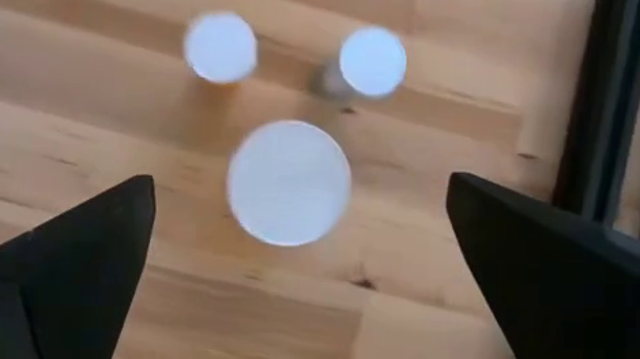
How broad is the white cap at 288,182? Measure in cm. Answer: 4.2
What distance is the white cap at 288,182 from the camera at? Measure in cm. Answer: 14.9
